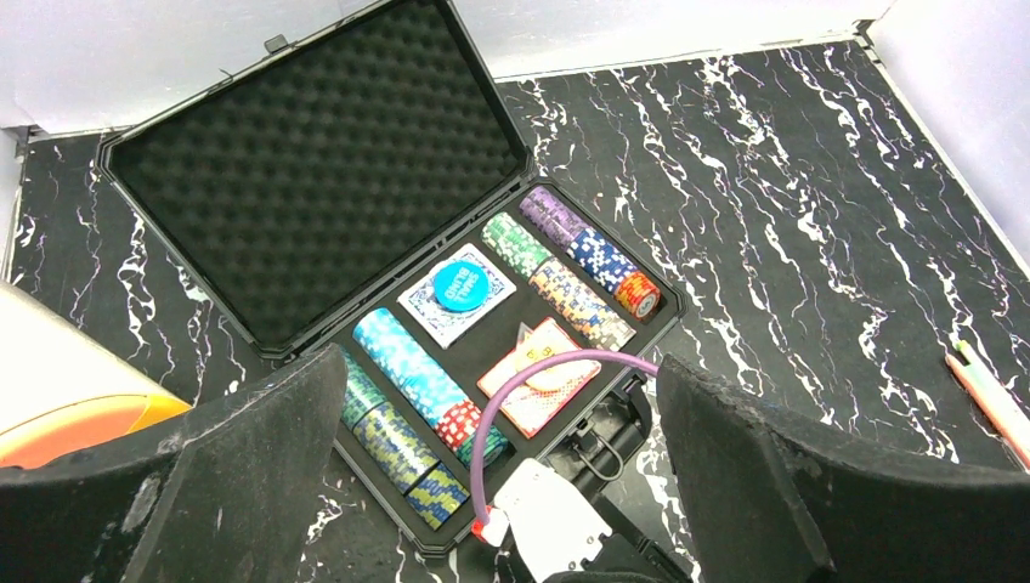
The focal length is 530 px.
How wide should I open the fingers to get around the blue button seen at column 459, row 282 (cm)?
4.9
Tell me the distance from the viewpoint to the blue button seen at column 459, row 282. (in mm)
474
